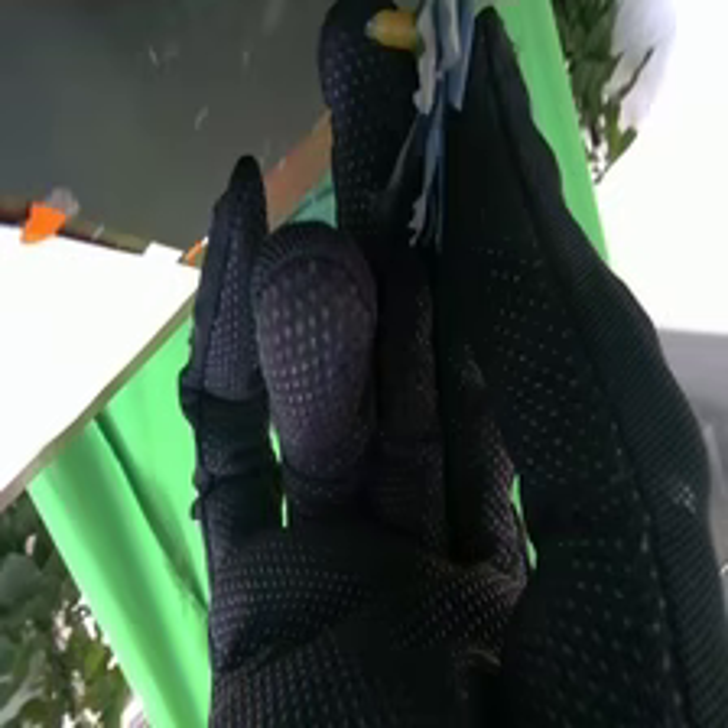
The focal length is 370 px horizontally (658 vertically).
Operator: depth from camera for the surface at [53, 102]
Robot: 9.1 cm
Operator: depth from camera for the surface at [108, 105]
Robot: 10.3 cm
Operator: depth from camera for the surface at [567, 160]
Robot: 128.4 cm
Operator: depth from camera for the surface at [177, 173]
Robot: 15.2 cm
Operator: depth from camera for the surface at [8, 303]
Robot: 12.8 cm
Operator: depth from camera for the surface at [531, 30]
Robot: 125.0 cm
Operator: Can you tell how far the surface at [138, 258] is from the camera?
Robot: 17.7 cm
